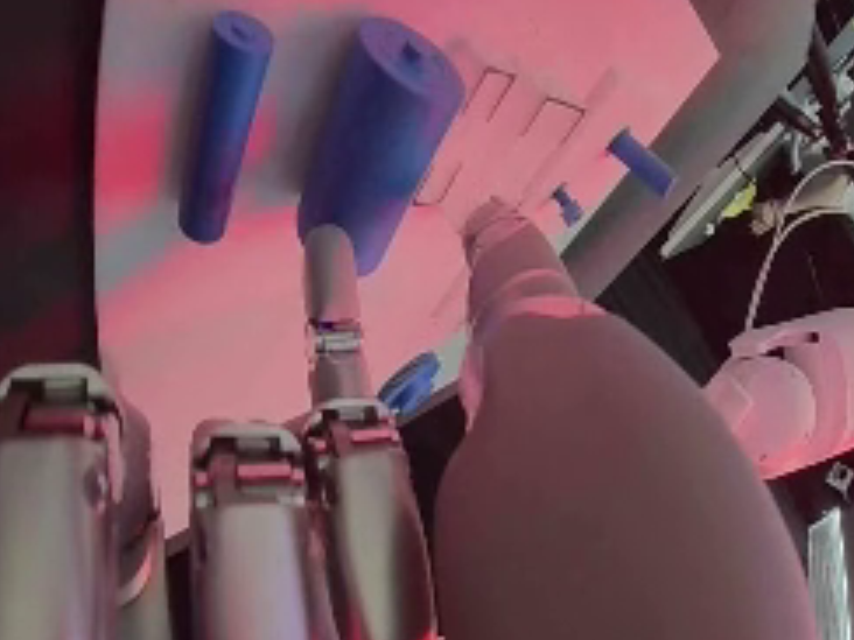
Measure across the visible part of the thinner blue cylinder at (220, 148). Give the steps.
Real size ≈ 4.8 cm
Edge pixels: (202, 244), (245, 17)
Size in the image = √((245 - 202)² + (244 - 17)²) = 231 px
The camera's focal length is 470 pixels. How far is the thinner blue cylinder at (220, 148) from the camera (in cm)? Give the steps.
Depth = focal length · real size / size in the image = 470 · 4.8 / 231 = 9.8 cm
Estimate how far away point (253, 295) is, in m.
0.176
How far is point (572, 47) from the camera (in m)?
0.181
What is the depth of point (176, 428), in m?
0.203
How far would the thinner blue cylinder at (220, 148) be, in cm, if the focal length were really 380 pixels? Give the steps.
Depth = focal length · real size / size in the image = 380 · 4.8 / 231 = 7.9 cm
